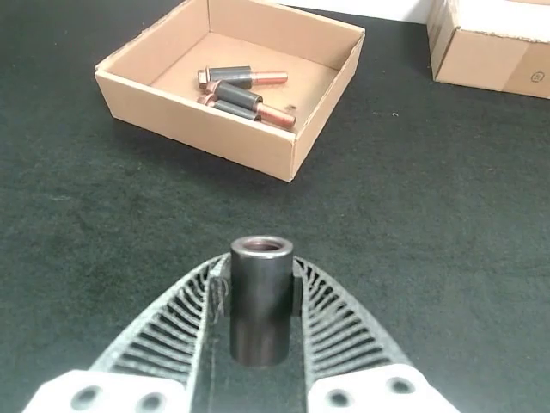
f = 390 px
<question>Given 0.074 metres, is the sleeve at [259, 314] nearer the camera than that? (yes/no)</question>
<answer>No.</answer>
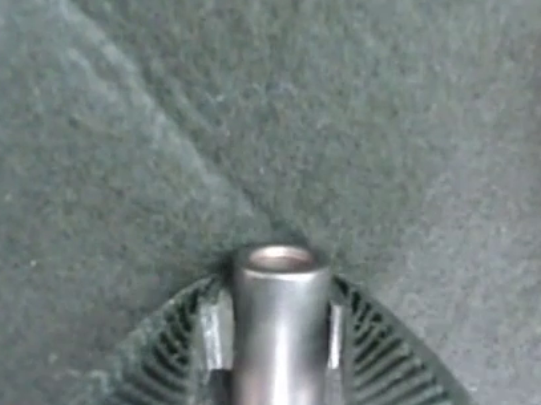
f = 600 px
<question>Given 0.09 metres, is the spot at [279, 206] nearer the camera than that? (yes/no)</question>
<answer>No.</answer>
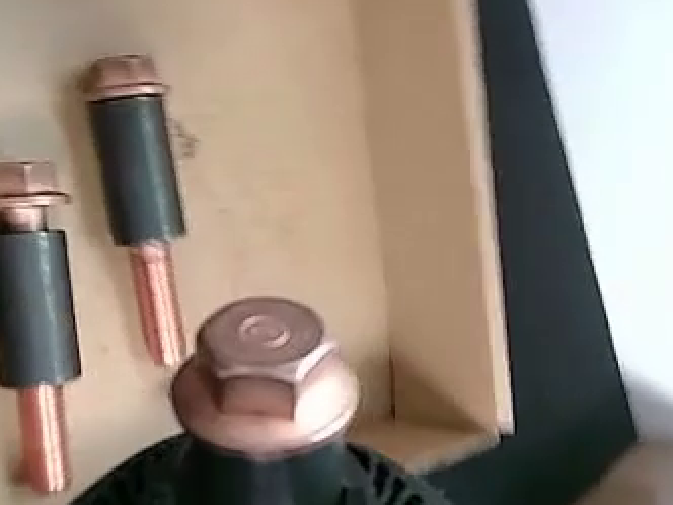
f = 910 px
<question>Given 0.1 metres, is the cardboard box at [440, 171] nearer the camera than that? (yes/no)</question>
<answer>No.</answer>
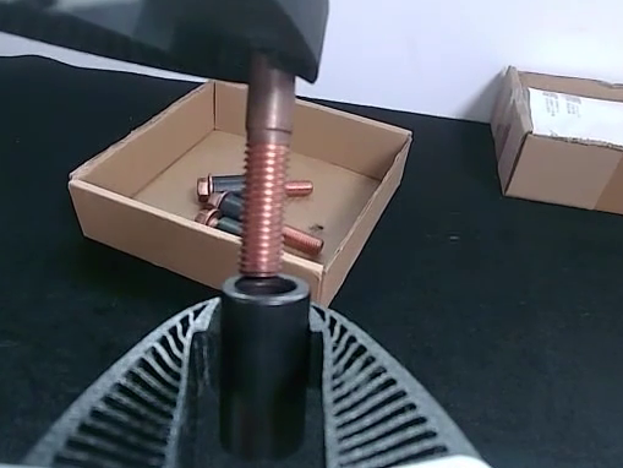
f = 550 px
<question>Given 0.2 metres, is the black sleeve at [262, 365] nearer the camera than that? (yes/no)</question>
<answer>Yes.</answer>
